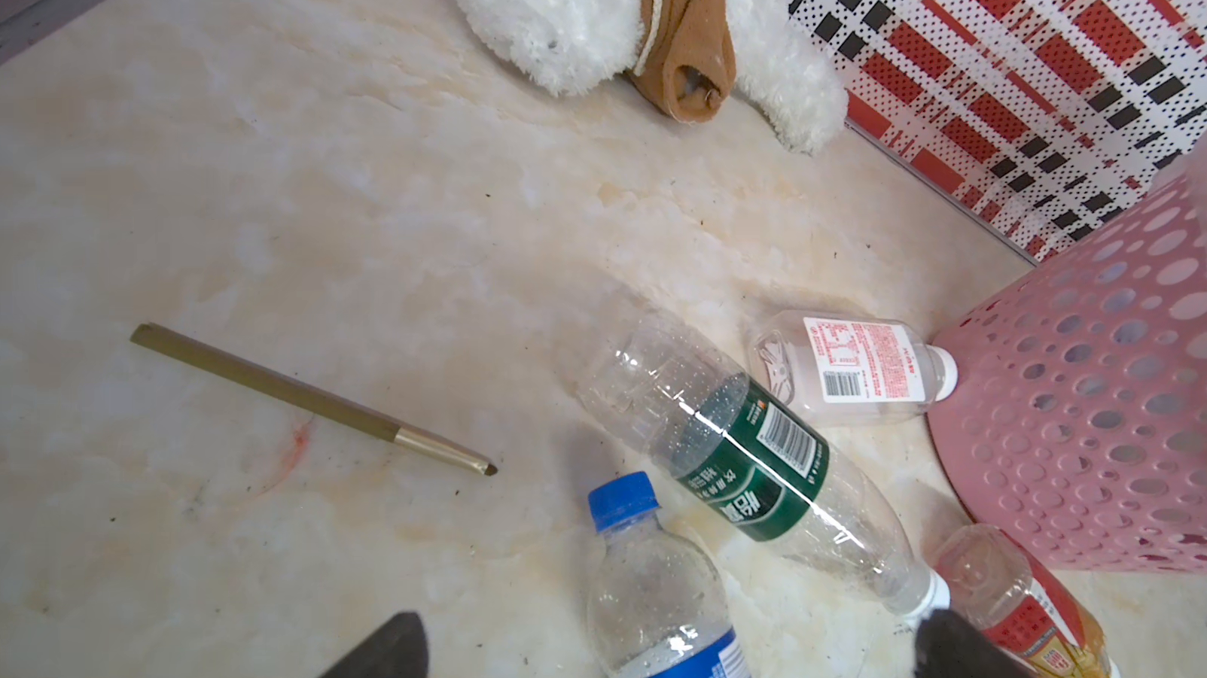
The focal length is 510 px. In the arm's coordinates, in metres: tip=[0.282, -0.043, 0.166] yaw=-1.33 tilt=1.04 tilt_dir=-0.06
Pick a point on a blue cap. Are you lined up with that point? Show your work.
Blue cap: at (620, 500)
Where the gripper would land if lowered vertically: (509, 644)
Error right in the image: about 0.033 m
Error up in the image: about 0.053 m
Image right, in the arm's axes = (cos(yaw), sin(yaw)) = (cos(-1.33), sin(-1.33)) = (0.238, -0.971)
Image up, in the arm's axes = (-sin(yaw), cos(yaw)) = (0.971, 0.238)
Move = error right * image right + error up * image up = 0.033 * (0.238, -0.971) + 0.053 * (0.971, 0.238) = (0.059, -0.019) m
New position = tip + move = (0.282, -0.043) + (0.059, -0.019) = (0.341, -0.062) m
Length of the move = sqrt(0.059^2 + (-0.019)^2) = 0.062 m
Lined up (within 0.02 m)? 0.062 >= 0.02, so no
